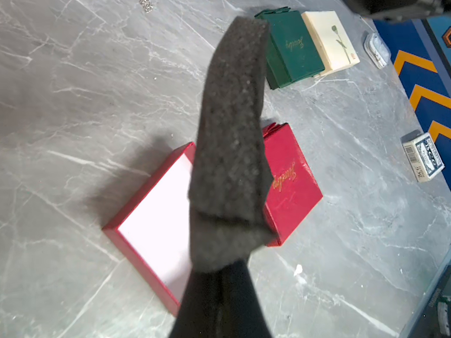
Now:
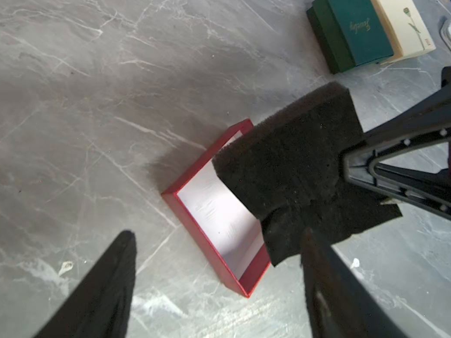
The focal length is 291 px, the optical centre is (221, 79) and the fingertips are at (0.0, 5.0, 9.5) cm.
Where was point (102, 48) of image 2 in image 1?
[31, 76]
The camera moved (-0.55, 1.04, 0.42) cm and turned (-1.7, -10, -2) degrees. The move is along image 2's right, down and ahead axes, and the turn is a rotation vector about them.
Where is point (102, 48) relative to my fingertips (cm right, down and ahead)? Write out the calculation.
In image 1: (31, 76)
Lens distortion: small, but non-square pixels can throw off triangulation
Estimated depth ~ 23.0 cm
Right of the camera ~ -9.4 cm
Down from the camera ~ -2.3 cm
Offset = (right, down, depth) - fingertips = (-9.4, -2.3, 23.0) - (0.0, 5.0, 9.5) = (-9.4, -7.3, 13.5) cm
Between the fingers? no
